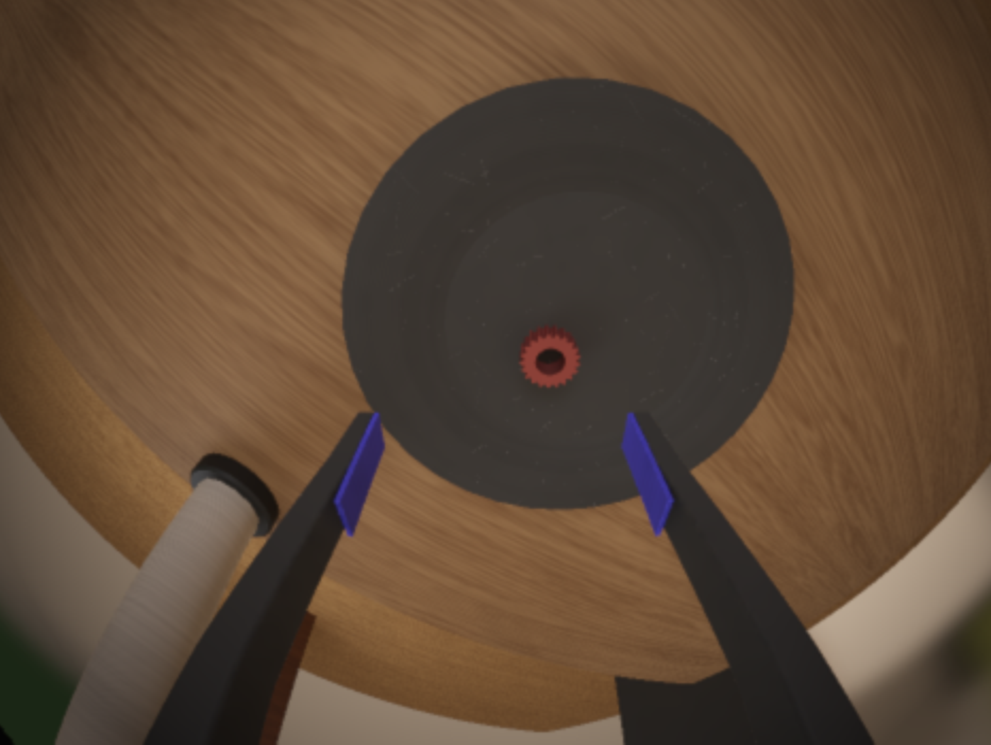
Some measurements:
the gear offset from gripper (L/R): 2.7cm right
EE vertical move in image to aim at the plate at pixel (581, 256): Up
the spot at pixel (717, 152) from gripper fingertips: 16.3cm
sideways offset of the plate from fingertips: 4.0cm right
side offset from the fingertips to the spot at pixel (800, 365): 20.5cm right
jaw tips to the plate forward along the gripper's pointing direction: 9.6cm
